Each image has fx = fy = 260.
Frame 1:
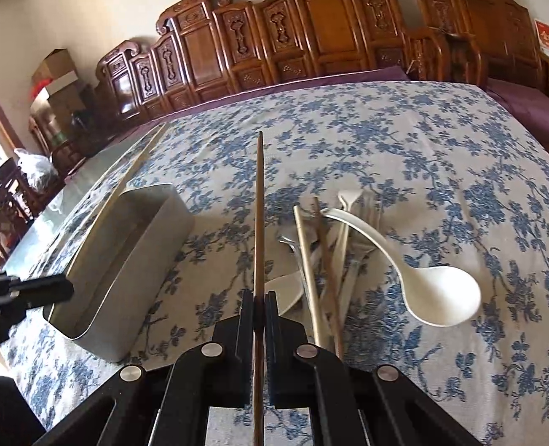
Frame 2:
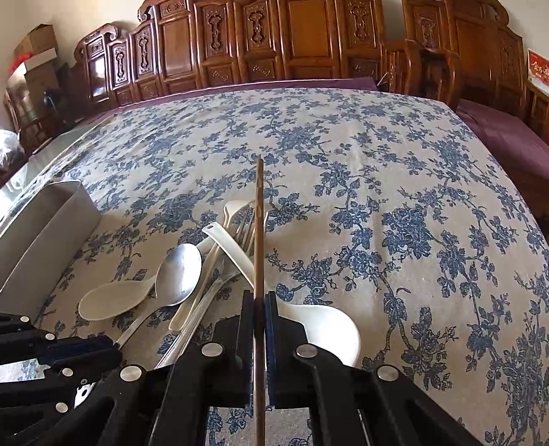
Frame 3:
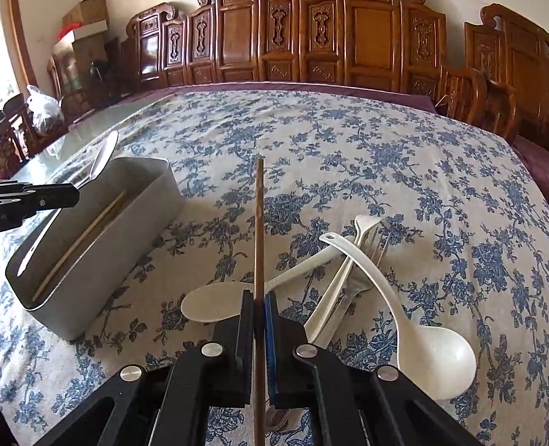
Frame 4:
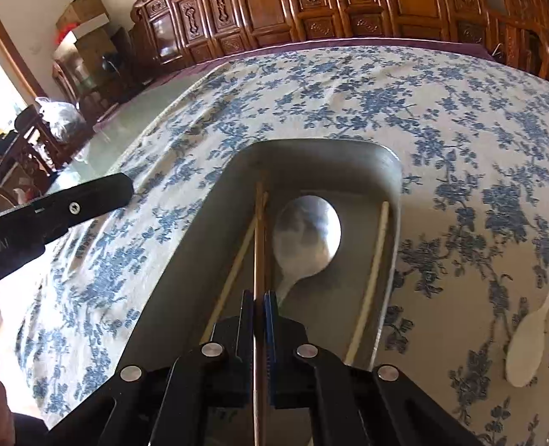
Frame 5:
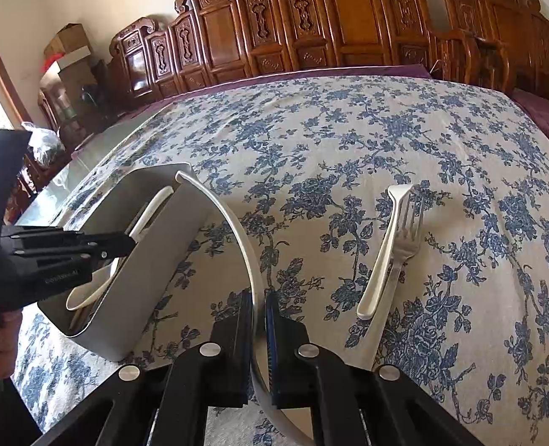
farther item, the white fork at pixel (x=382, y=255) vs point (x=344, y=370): white fork at pixel (x=382, y=255)
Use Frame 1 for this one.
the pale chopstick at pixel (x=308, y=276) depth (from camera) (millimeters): 192
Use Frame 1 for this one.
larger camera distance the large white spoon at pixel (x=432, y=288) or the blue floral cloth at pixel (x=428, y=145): blue floral cloth
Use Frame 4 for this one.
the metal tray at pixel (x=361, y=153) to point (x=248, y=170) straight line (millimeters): 87
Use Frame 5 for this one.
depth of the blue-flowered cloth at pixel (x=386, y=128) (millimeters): 325
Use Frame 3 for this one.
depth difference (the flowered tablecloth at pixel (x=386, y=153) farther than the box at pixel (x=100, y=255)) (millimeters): 166
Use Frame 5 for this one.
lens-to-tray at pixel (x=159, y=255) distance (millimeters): 208
